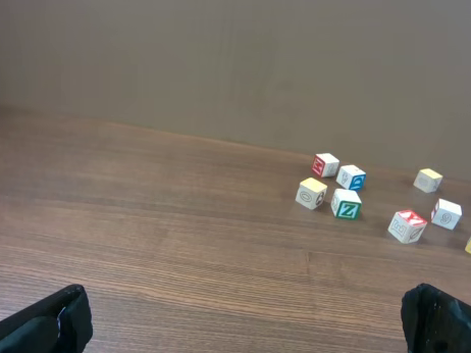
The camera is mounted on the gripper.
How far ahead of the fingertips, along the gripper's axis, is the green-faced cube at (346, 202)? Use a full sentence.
The green-faced cube at (346, 202) lies ahead of the gripper tips, along the gripper axis, by 12.6 inches.
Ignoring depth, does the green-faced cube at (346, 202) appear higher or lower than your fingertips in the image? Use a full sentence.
The green-faced cube at (346, 202) is higher in the image.
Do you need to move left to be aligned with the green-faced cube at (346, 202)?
no
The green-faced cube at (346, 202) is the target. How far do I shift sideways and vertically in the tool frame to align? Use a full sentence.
To line the gripper up with the green-faced cube at (346, 202) in its own frame, it should move 5.0 inches right and 5.8 inches down.
